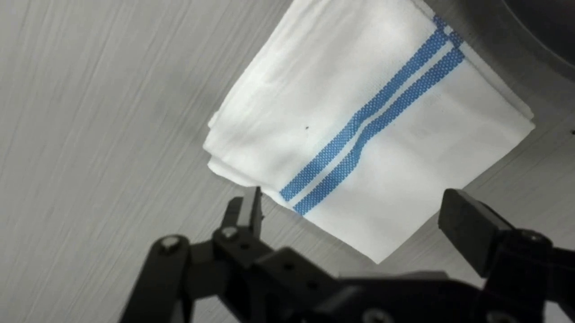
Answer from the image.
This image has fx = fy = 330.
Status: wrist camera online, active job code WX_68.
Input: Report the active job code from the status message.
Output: WX_68
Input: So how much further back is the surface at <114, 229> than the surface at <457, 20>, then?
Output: 7.9 cm
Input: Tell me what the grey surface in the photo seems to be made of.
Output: It seems to be made of brushed metal.
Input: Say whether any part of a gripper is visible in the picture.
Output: Yes, it is.
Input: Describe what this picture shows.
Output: A folded white cloth with blue stripes lies on a grey, brushed-looking surface, with black gripper parts along the bottom and a dark object in the top right corner.
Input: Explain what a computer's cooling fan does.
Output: It moves air through the computer to carry heat away from its parts.
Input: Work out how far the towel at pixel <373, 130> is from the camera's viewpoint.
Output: 21.1 cm
